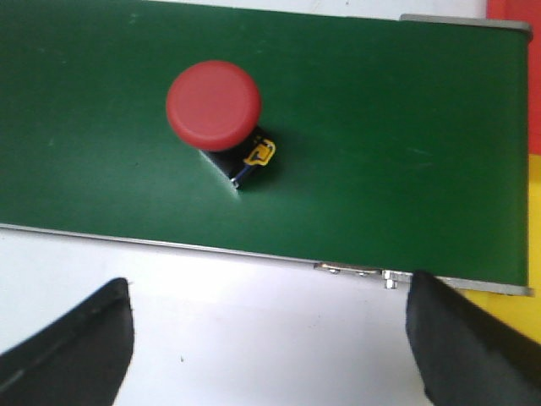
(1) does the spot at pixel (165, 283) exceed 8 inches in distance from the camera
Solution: yep
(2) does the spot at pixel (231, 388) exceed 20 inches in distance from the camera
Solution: nope
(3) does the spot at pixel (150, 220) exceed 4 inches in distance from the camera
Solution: yep
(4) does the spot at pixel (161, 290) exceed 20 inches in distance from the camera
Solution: nope
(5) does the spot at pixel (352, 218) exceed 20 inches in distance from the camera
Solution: nope
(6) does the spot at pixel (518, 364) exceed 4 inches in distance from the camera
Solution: nope
